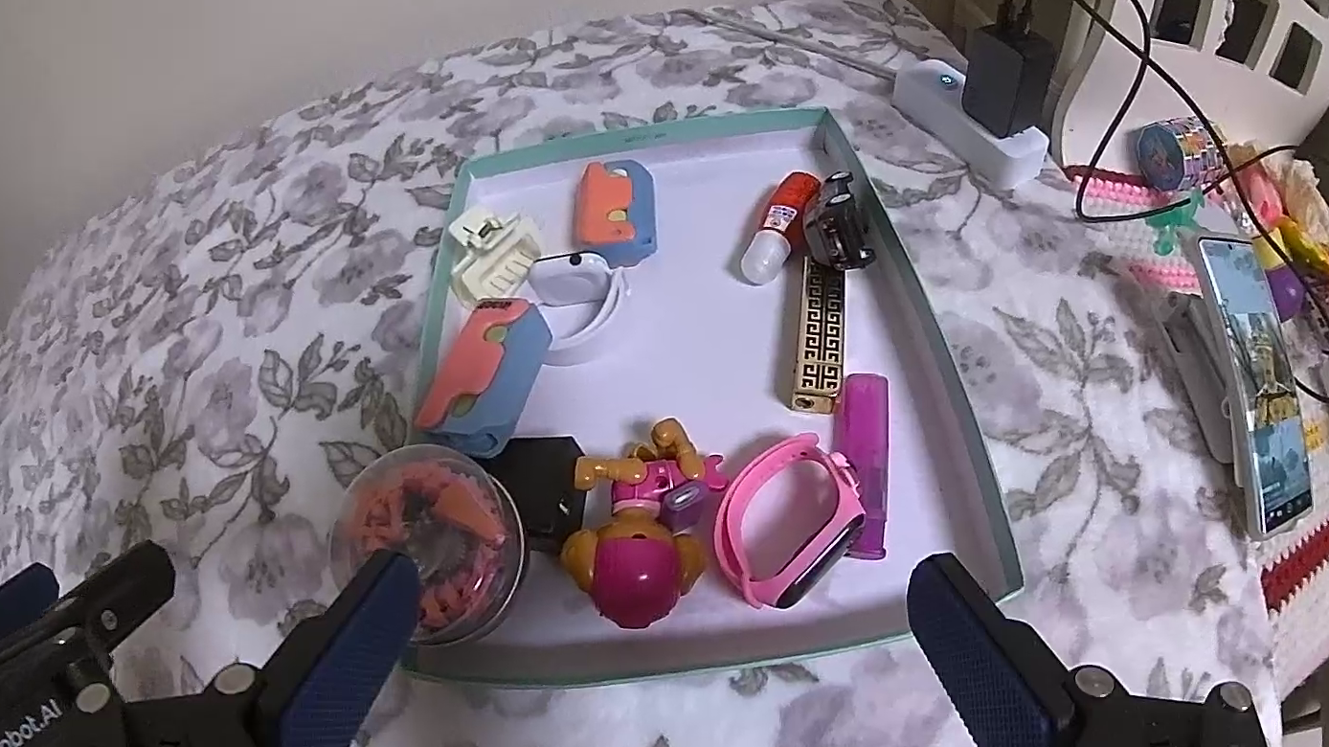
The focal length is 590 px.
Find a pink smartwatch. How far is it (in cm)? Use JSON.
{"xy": [826, 547], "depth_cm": 19.4}
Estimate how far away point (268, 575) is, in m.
0.240
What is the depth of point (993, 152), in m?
0.308
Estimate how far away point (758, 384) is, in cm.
26.3
